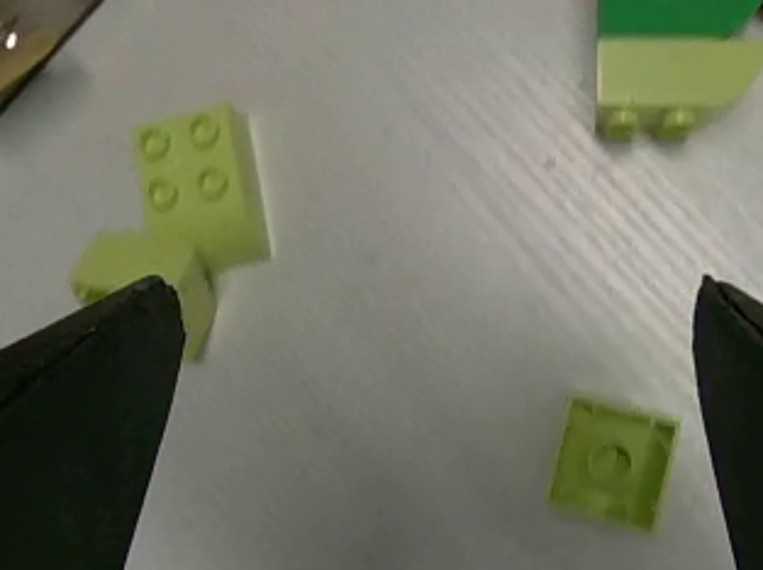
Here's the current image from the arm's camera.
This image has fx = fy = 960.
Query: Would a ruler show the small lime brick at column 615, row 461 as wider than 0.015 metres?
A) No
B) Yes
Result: B) Yes
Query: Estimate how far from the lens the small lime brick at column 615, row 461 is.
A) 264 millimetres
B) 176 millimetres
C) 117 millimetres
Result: A) 264 millimetres
